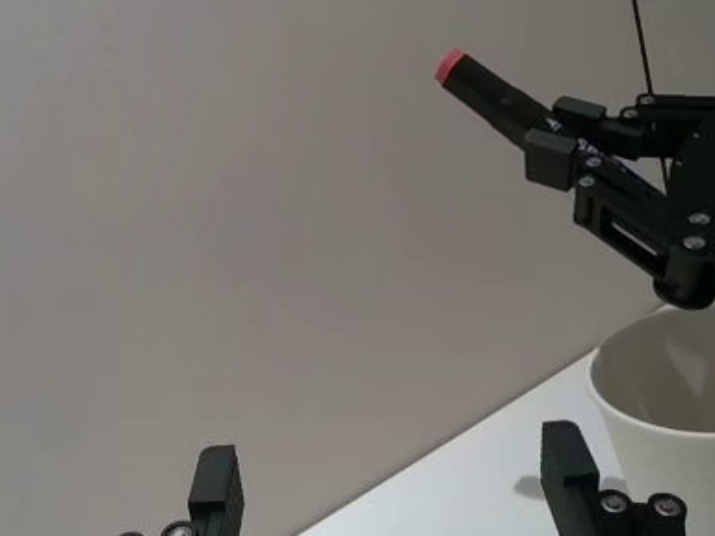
> From where this photo was taken, how far away is the spot at pixel (166, 434)?
0.374 m
> Where along the depth axis is the spot at pixel (400, 160), counting from the camera?
0.407 m
> Is the gap between the camera and the spot at pixel (689, 496) smaller than 0.4 m?
yes
> How far away from the viewer does the spot at pixel (13, 349) sit?
0.331 m
> Is the spot at pixel (688, 78) at less than 1 m from the camera?
yes
> Depth of the spot at pixel (223, 386) from the viewer?
0.384 m
